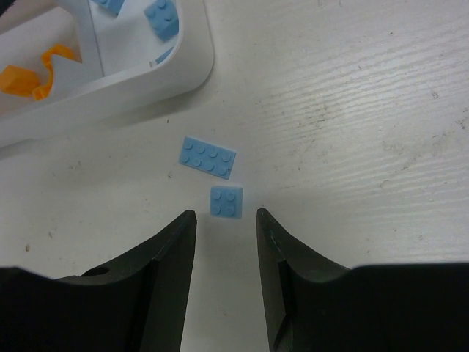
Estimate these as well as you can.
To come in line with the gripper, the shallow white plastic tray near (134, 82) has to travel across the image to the right.
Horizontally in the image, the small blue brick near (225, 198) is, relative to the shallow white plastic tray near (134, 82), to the right.
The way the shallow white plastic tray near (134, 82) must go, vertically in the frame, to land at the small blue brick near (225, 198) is down.
